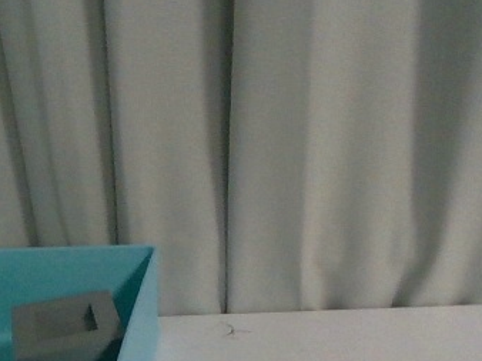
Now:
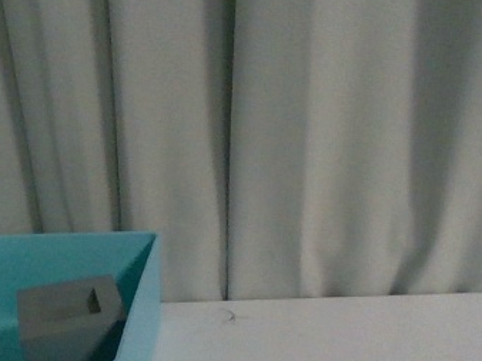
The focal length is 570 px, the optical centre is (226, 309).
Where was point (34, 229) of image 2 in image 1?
[30, 240]
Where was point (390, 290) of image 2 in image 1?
[392, 302]
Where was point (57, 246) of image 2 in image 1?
[53, 259]
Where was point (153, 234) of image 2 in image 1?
[150, 248]
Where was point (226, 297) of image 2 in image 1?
[225, 310]
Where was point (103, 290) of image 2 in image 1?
[100, 306]
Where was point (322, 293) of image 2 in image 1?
[324, 306]
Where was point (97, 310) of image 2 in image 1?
[94, 327]
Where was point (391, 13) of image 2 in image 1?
[392, 22]
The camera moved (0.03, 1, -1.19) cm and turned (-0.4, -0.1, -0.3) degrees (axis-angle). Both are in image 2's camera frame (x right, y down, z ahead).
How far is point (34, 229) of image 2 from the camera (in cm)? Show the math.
Same point in image 1: (30, 240)
Lens distortion: small
Without the rotation = (30, 240) rotated by (0.4, 0.1, 0.3) degrees = (31, 235)
Disparity in y = 235 − 229 = 6 px, too small to triangulate
Depth by eye ≈ 61.5 cm
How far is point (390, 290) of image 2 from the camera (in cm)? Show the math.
Same point in image 1: (392, 302)
Lens distortion: small
Without the rotation = (392, 302) rotated by (0.4, 0.1, 0.3) degrees = (393, 299)
Disparity in y = 299 − 290 = 9 px, too small to triangulate
Depth by eye ≈ 67.4 cm
